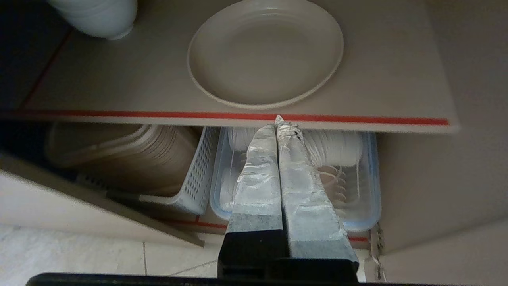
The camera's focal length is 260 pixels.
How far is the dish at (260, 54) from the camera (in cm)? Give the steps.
True span ≈ 20.1 cm
Edge pixels: (187, 54), (343, 54)
Apparent span = 343 - 187 = 156 px
Depth = focal length · true span / apparent span = 260 · 20.1 / 156 = 33.5 cm
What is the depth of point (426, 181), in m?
0.326
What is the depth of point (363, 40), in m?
0.348
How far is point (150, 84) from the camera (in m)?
0.364
